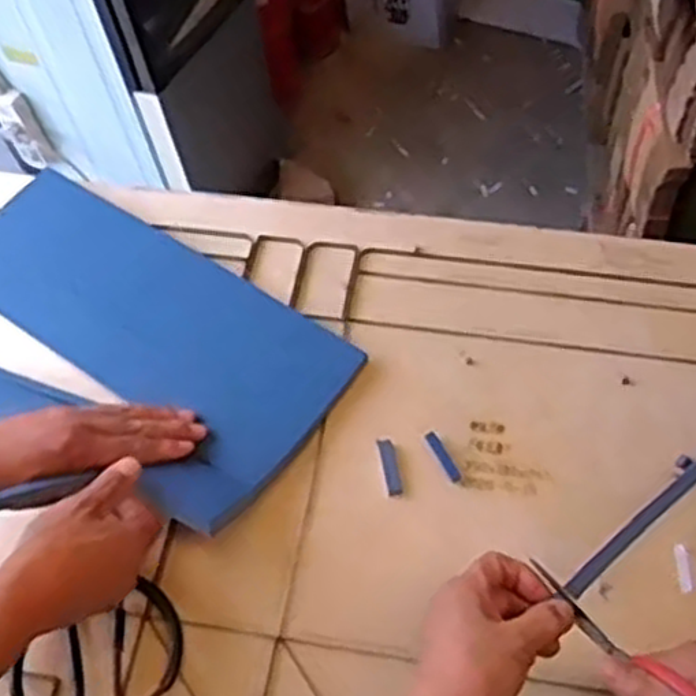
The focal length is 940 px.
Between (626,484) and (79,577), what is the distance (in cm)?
41.2

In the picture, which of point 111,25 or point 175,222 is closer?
point 175,222

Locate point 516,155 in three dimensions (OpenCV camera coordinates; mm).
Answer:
(363, -416, 1987)

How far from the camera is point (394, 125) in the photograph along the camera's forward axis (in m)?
2.055

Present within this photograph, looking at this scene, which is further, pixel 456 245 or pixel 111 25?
pixel 111 25

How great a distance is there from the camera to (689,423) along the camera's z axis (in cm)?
76.2

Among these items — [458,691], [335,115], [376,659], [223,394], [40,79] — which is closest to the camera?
[458,691]

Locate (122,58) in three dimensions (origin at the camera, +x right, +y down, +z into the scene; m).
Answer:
(-0.335, -0.431, 1.379)

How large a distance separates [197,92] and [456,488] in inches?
56.24

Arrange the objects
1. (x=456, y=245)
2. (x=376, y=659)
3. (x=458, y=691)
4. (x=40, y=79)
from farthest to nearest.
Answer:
1. (x=40, y=79)
2. (x=456, y=245)
3. (x=376, y=659)
4. (x=458, y=691)

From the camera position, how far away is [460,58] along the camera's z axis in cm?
214.0

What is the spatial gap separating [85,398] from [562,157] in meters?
1.400

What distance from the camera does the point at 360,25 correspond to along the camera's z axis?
2.079 meters

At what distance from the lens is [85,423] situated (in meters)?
0.710

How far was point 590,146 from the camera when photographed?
180.1cm

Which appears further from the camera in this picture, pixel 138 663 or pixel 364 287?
pixel 364 287

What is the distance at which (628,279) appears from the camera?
32.53 inches

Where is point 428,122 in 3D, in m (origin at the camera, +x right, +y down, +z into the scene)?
(0.180, -0.504, 2.057)

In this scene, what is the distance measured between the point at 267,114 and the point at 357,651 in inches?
59.63

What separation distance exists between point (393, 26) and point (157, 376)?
1.514 meters

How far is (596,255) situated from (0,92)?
1.114m

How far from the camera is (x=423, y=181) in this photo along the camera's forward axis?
79.41 inches

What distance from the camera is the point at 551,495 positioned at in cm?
74.1
